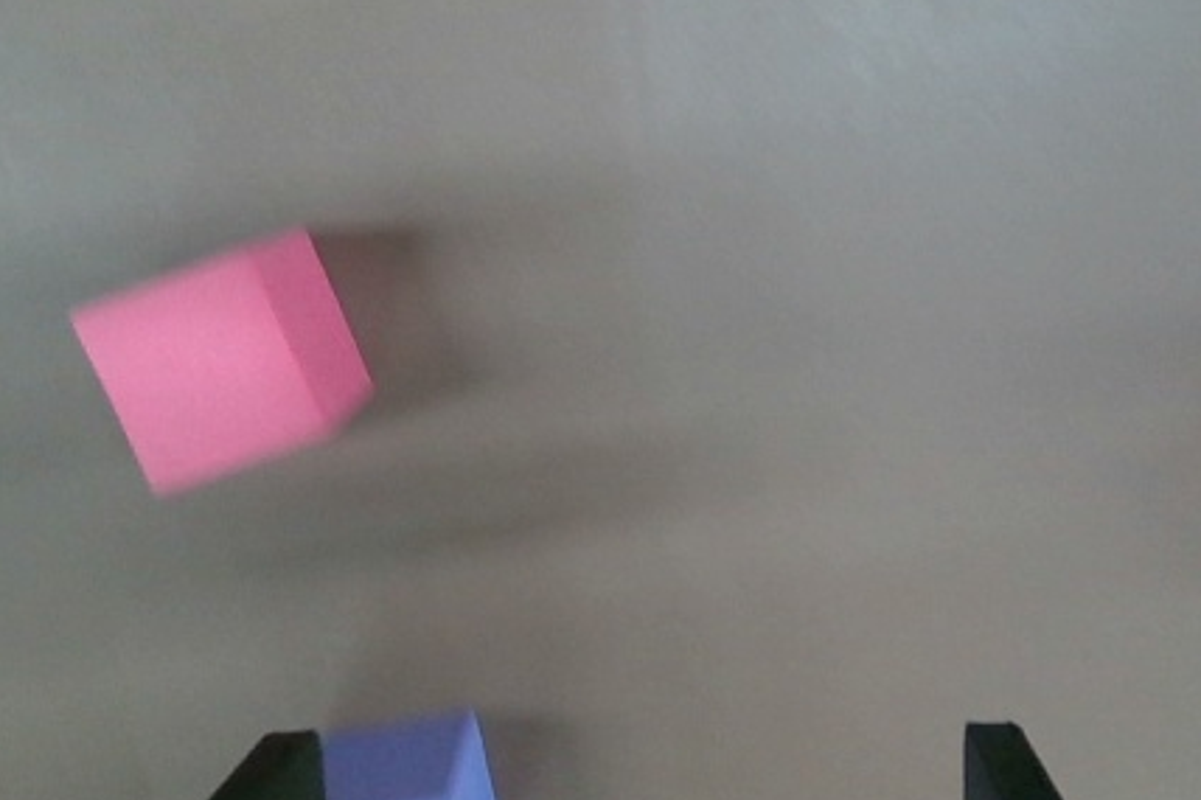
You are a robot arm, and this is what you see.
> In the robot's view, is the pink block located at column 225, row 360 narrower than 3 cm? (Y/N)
N.
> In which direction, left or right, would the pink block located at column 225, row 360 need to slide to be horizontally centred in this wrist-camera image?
Right.
